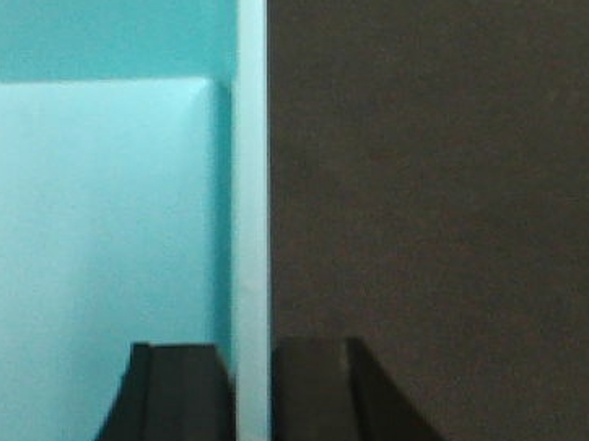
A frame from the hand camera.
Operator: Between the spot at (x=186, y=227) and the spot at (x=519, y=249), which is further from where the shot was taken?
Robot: The spot at (x=519, y=249).
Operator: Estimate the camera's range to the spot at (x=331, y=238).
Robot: 52cm.
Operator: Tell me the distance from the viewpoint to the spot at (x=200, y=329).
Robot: 22cm.
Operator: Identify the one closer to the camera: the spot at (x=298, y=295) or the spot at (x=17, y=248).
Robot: The spot at (x=17, y=248).
